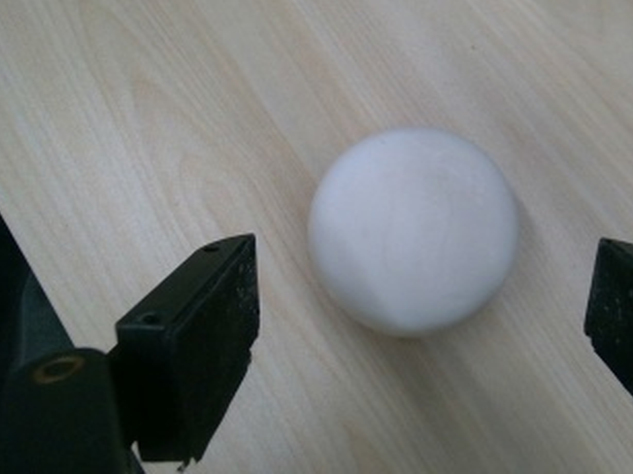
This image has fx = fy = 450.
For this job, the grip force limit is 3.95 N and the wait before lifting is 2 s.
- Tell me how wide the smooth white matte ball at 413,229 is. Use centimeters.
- 6.4 cm
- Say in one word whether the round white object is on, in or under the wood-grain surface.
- On
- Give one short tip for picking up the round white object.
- Grip it evenly across its middle so it doesn't slip or roll away.
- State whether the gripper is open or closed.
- It is open.
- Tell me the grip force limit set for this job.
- The grip force limit is 3.95 N.
